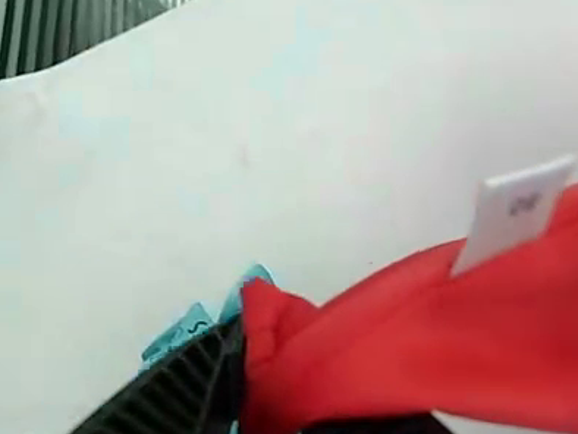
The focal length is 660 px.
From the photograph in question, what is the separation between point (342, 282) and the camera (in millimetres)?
405

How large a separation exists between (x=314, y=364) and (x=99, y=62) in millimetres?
556

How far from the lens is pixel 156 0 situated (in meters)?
1.208

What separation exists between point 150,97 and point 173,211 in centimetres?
11.8

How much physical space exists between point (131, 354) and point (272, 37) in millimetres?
260

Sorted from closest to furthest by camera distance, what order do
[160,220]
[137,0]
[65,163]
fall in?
[160,220], [65,163], [137,0]

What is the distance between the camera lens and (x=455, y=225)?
0.384m

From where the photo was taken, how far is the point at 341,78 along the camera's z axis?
18.47 inches

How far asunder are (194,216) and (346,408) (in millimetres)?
390

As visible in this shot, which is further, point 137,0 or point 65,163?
point 137,0

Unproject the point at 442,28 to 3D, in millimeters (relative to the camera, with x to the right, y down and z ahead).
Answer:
(102, -125, 444)

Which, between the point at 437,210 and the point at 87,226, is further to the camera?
the point at 87,226

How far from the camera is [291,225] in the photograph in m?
0.441

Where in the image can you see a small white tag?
(518, 203)

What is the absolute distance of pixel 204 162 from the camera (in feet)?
1.647

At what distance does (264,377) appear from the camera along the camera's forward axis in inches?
4.57

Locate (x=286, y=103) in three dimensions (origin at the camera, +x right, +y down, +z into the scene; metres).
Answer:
(-0.002, -0.083, 0.484)

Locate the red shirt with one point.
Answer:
[537,314]

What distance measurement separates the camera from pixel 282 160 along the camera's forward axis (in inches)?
18.34
